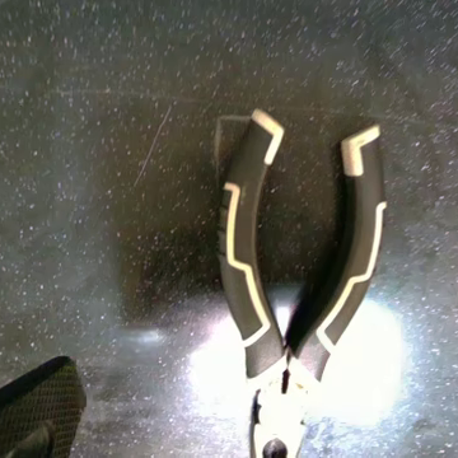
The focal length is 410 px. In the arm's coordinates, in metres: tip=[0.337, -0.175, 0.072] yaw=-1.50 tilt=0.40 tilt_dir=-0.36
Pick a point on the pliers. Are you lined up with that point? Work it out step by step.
Pliers: pixel (285, 361)
Where the gripper would land: (255, 321)
Gap right in the image ≈ 0.011 m
Gap up in the image ≈ -0.016 m
Image right, in the arm's axes = (cos(yaw), sin(yaw)) = (cos(-1.50), sin(-1.50)) = (0.071, -0.997)
Image up, in the arm's axes = (-sin(yaw), cos(yaw)) = (0.997, 0.071)
Move = gap right × image right + gap up × image up = 0.011 × (0.071, -0.997) + (-0.016) × (0.997, 0.071) = (-0.015, -0.012) m
Goal = tip + move = (0.337, -0.175) + (-0.015, -0.012) = (0.322, -0.187) m
Length of the move = √((-0.015)² + (-0.012)²) = 0.019 m
Lined up (within 0.02 m)? 0.019 < 0.02, so yes
